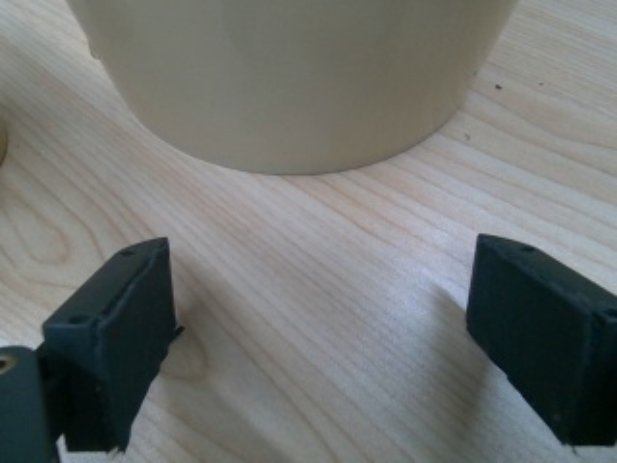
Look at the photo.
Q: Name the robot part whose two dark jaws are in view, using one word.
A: Gripper
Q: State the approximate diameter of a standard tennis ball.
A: About 6.7 centimetres
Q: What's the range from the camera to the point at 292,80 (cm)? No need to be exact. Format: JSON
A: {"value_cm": 9}
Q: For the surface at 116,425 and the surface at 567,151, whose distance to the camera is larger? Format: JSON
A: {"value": "surface at 567,151"}
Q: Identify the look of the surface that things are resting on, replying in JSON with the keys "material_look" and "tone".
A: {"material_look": "wood grain", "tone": "light"}
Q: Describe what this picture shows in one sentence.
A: Two dark gripper fingers are held open above a light wood-grain surface, with a large beige rounded object behind them.
